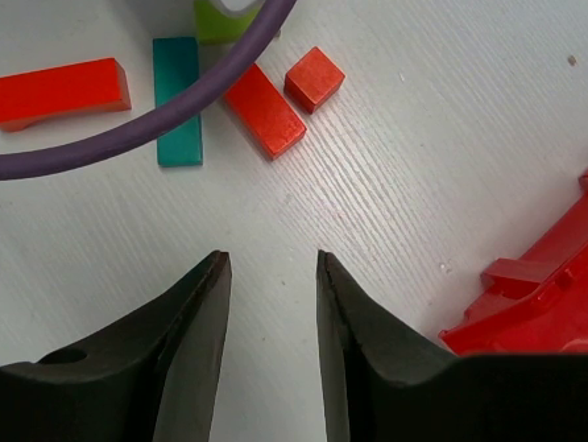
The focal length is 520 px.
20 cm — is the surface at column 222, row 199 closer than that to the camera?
no
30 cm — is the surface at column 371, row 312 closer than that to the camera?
yes
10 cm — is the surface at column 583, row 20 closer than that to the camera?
no
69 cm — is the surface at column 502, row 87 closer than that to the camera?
yes
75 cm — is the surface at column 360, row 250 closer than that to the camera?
yes
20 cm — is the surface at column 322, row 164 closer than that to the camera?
no
